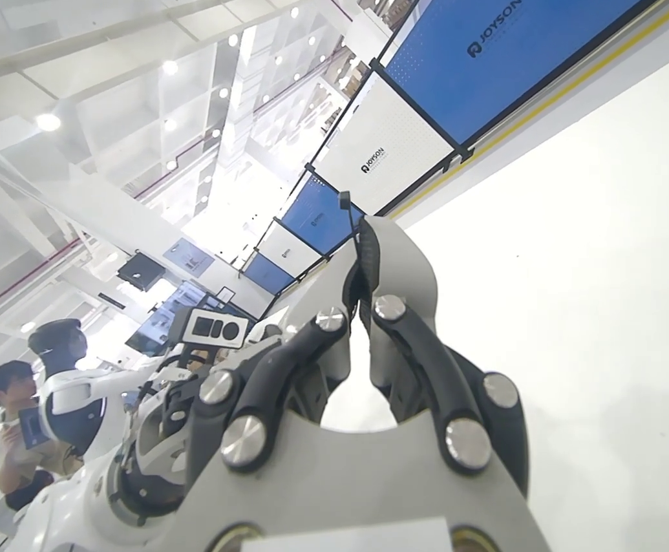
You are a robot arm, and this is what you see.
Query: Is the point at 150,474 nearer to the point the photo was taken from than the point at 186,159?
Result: yes
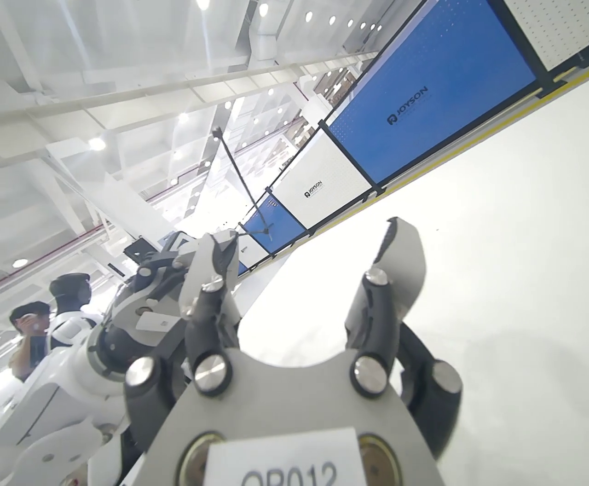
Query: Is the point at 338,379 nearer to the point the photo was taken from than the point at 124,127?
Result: yes
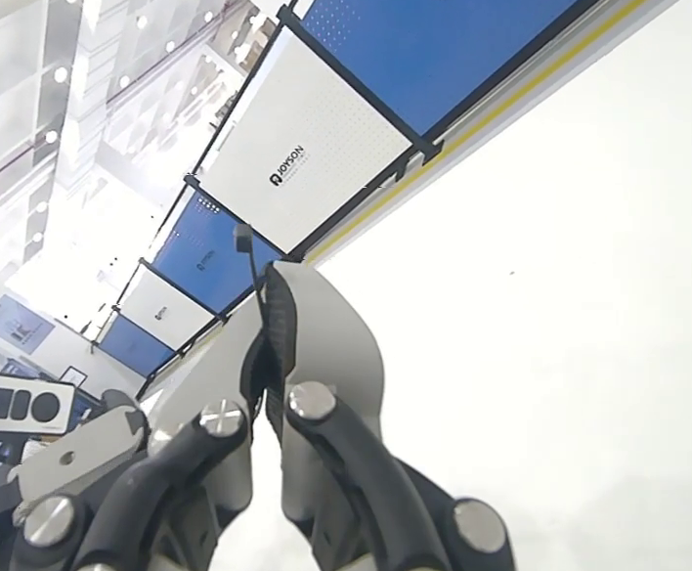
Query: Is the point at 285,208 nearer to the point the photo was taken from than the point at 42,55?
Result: yes
